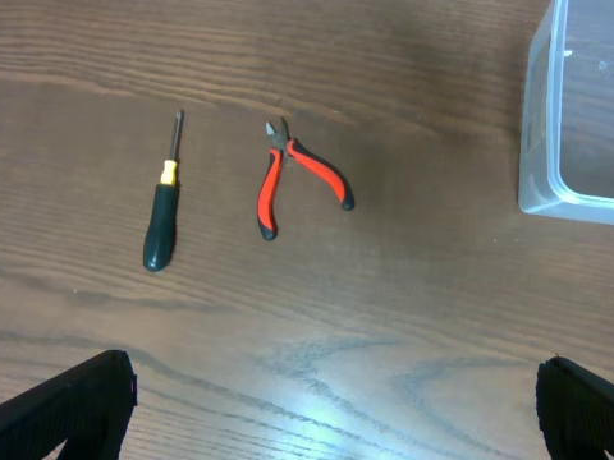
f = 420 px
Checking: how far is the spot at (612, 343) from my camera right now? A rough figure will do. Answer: Maybe 31 cm.
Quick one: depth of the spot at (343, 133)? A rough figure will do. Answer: About 37 cm.
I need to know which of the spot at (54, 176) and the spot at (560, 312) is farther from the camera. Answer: Looks like the spot at (54, 176).
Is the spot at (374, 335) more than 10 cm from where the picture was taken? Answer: Yes.
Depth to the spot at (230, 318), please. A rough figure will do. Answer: The spot at (230, 318) sits about 36 cm away.
